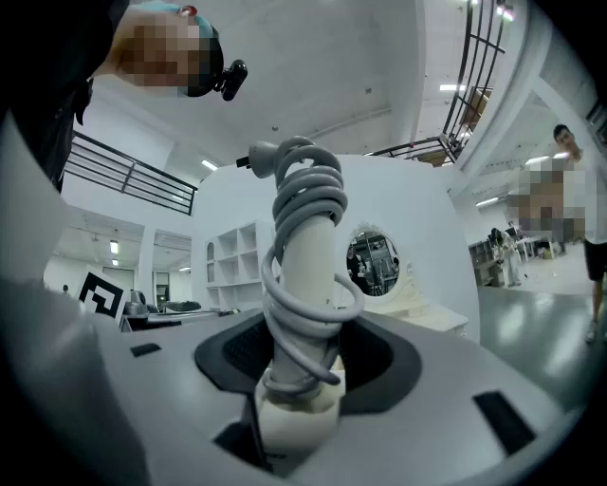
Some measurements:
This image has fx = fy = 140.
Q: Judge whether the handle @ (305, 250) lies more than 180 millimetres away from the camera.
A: no
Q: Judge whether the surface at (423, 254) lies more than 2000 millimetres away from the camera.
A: no
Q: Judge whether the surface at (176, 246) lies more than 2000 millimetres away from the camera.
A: yes
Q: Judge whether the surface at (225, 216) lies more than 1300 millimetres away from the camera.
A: yes
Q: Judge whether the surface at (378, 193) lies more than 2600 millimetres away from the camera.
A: no
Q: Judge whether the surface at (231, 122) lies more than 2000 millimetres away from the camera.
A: yes
